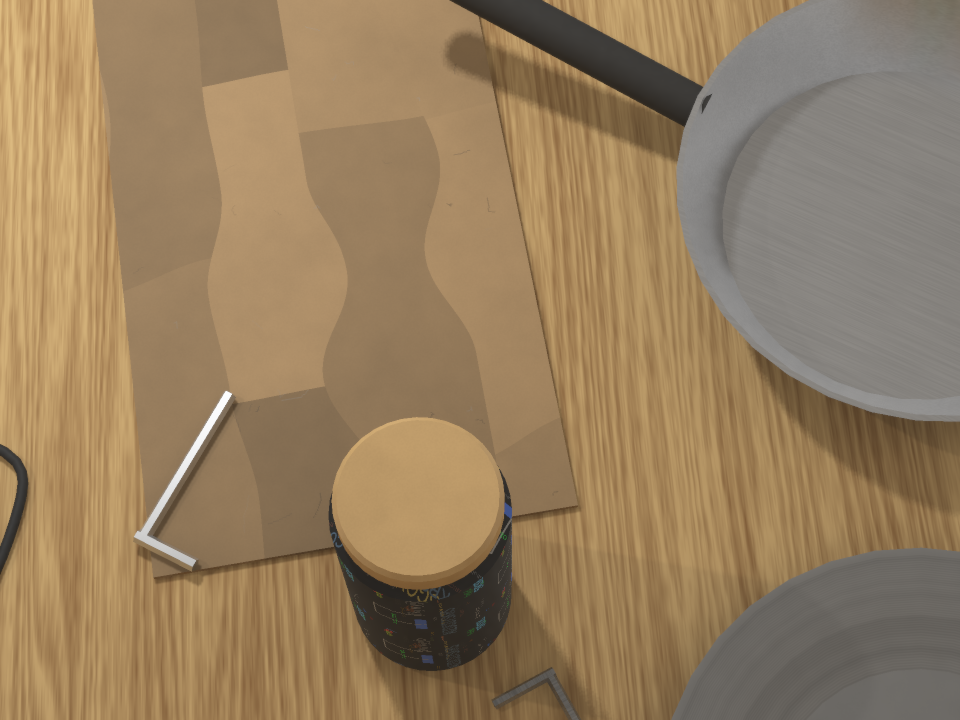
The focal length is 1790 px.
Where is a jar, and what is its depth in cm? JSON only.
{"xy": [424, 542], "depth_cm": 69.5}
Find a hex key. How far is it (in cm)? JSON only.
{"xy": [176, 485], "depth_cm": 85.6}
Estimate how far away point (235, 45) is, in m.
0.96
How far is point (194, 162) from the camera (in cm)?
93.1
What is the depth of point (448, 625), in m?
0.75
